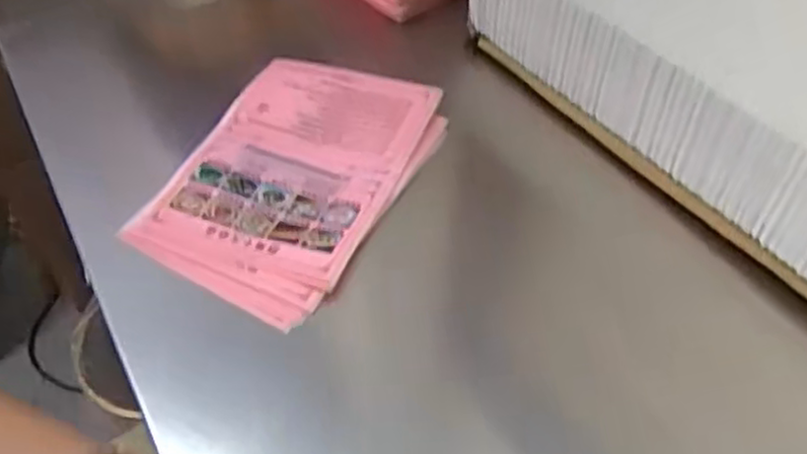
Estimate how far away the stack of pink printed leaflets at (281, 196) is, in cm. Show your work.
Endpoints: (372, 74), (212, 292)
Physical size ~ 16.2 cm
Size in the image = sqrt((372 - 212)**2 + (292 - 74)**2) = 270 px
Focal length ~ 720 px
Depth = focal length * physical size / size in the image = 720 * 16.2 / 270 = 43.2 cm
